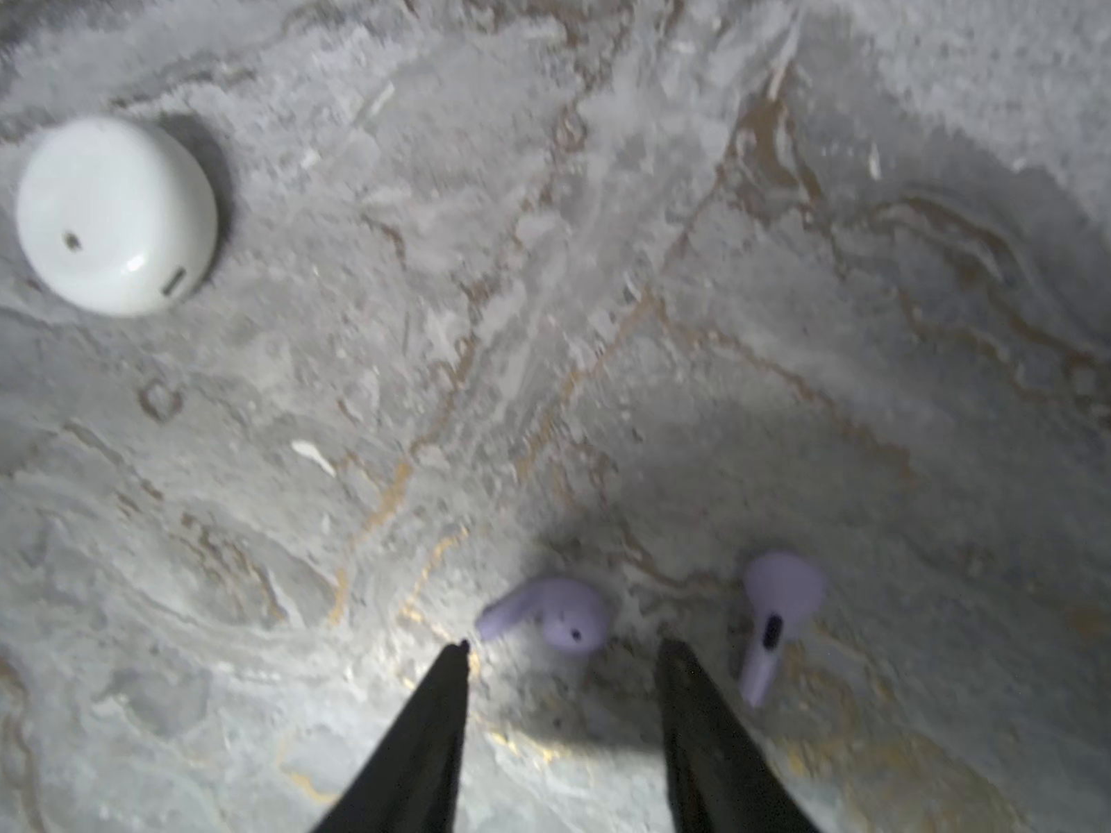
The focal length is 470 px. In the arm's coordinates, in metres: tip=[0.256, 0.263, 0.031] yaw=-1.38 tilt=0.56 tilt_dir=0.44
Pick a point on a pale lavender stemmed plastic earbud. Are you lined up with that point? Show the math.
Pale lavender stemmed plastic earbud: pixel (562, 600)
Going straight down, the gripper lands at: (569, 634)
Gap right in the picture ≈ -0.002 m
Gap up in the picture ≈ 0.006 m
Picture right, in the arm's axes = (cos(yaw), sin(yaw)) = (cos(-1.38), sin(-1.38)) = (0.190, -0.982)
Picture up, in the arm's axes = (-sin(yaw), cos(yaw)) = (0.982, 0.190)
Move = gap right × picture right + gap up × picture up = -0.002 × (0.190, -0.982) + 0.006 × (0.982, 0.190) = (0.006, 0.003) m
Goal = tip + move = (0.256, 0.263) + (0.006, 0.003) = (0.262, 0.266) m
Distance to move = √(0.006² + 0.003²) = 0.007 m
Lined up (within 0.02 m)? 0.007 < 0.02, so yes
